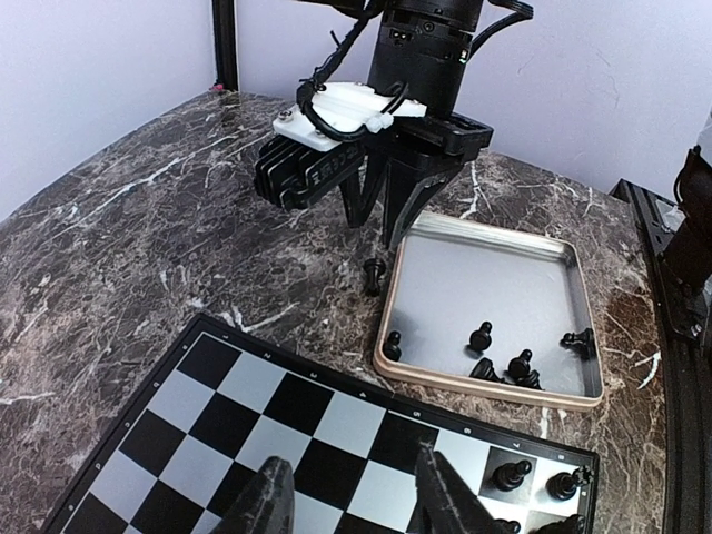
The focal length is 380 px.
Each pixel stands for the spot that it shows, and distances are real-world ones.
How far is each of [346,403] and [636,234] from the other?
0.41 meters

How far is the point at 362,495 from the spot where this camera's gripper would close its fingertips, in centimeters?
10.1

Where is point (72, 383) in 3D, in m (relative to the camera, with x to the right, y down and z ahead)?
(-0.194, 0.081, 0.214)

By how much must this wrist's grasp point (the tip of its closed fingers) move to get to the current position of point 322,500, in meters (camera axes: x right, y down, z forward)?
(-0.015, 0.063, 0.077)

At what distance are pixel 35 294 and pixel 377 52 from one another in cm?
34.2

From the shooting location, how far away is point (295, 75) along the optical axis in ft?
2.04

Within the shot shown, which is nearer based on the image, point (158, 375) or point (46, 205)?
point (158, 375)

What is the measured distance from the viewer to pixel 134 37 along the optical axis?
44.3cm

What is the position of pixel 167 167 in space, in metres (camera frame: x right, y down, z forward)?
(-0.214, -0.121, 0.411)

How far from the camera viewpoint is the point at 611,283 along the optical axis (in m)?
0.31

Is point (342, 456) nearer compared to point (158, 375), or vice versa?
point (342, 456)

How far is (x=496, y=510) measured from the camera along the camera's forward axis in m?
0.17

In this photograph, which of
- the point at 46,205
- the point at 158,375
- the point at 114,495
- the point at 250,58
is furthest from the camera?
the point at 250,58

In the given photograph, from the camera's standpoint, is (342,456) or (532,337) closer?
(342,456)

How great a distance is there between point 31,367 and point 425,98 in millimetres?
335

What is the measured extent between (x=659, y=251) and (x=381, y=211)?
1.088ft

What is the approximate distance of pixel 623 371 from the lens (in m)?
0.24

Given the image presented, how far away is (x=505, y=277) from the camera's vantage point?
31.2cm

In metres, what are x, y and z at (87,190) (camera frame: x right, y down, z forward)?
(-0.309, -0.092, 0.376)

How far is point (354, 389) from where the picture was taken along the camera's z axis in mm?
216

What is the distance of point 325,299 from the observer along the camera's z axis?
28.5cm

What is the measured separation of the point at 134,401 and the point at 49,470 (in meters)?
0.08

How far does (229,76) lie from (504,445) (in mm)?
739

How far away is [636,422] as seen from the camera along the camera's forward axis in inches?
8.33

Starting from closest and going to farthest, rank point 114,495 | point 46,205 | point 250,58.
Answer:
1. point 114,495
2. point 46,205
3. point 250,58

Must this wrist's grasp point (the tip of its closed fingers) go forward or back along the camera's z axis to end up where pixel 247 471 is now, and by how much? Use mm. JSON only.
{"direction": "forward", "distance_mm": 84}

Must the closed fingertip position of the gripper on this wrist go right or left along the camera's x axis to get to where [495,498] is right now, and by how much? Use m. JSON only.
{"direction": "right", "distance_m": 0.078}
